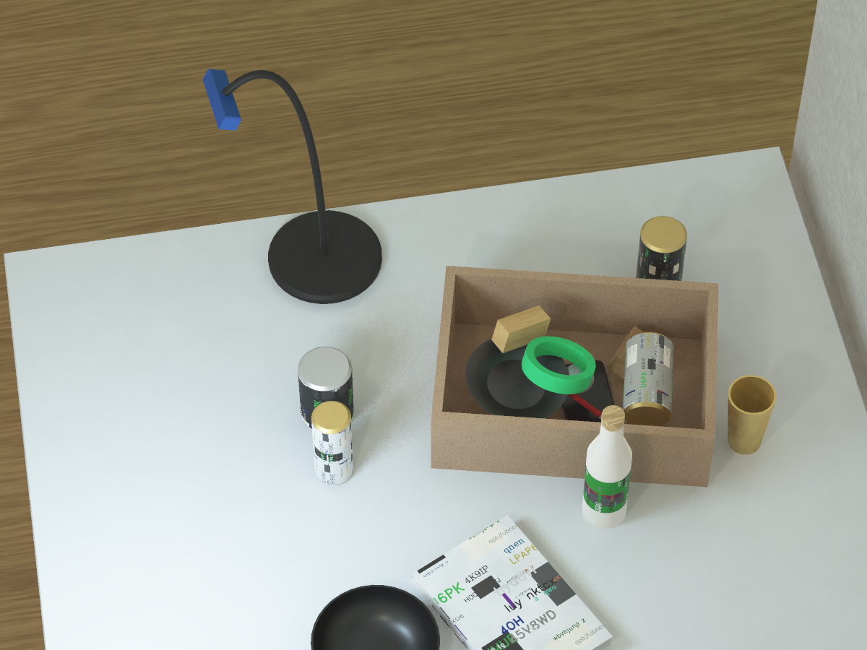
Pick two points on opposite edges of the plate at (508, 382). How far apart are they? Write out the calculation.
Real span ~ 13.4 cm
Edges: (479, 346), (538, 418)
Apparent span = sqrt((538 - 479)**2 + (418 - 346)**2) = 93 px
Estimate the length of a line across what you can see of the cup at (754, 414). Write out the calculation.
Real span ~ 5.7 cm
Edges: (728, 414), (770, 414)
Apparent span = 770 - 728 = 42 px
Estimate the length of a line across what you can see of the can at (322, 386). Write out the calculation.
Real span ~ 7.2 cm
Edges: (299, 388), (352, 385)
Apparent span = sqrt((352 - 299)**2 + (388 - 385)**2) = 53 px
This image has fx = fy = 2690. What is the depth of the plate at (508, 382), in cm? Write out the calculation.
Depth = focal length * real span / apparent span = 2690 * 13.4 / 93 = 387.6 cm
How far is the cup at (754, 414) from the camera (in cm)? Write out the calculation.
Depth = focal length * real span / apparent span = 2690 * 5.7 / 42 = 365.1 cm
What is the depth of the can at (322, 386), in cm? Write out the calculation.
Depth = focal length * real span / apparent span = 2690 * 7.2 / 53 = 365.4 cm
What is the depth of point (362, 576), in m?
3.60
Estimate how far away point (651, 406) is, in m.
3.64
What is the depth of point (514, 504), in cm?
367.2
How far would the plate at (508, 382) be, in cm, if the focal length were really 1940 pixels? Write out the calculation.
Depth = focal length * real span / apparent span = 1940 * 13.4 / 93 = 279.5 cm
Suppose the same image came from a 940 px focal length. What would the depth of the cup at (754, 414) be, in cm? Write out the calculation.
Depth = focal length * real span / apparent span = 940 * 5.7 / 42 = 127.6 cm
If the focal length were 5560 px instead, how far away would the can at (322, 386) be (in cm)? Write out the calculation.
Depth = focal length * real span / apparent span = 5560 * 7.2 / 53 = 755.3 cm
